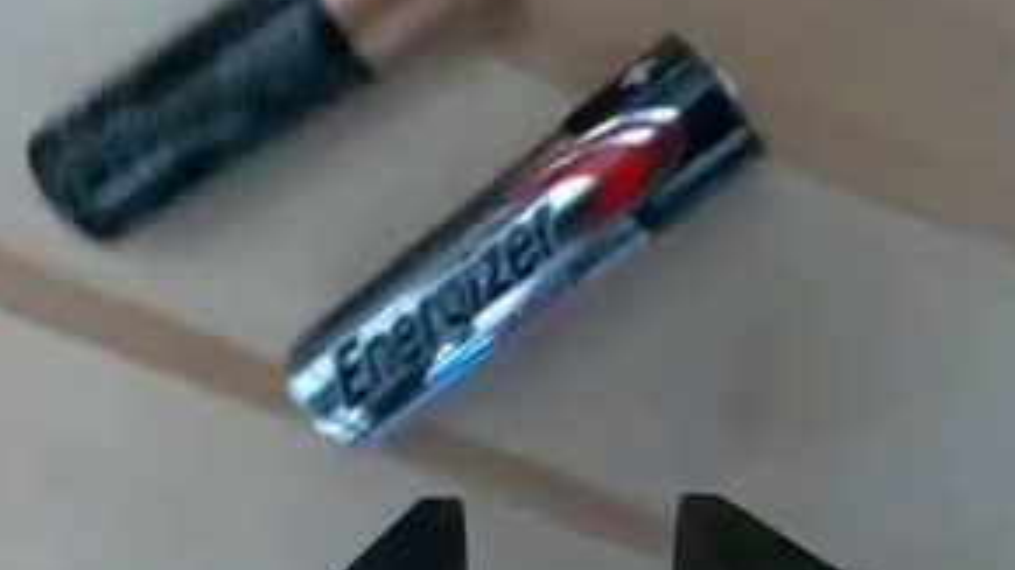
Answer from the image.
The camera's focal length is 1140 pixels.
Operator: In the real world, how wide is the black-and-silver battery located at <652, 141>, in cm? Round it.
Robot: 1
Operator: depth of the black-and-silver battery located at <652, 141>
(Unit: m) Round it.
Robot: 0.10
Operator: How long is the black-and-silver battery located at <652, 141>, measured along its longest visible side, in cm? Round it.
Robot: 5
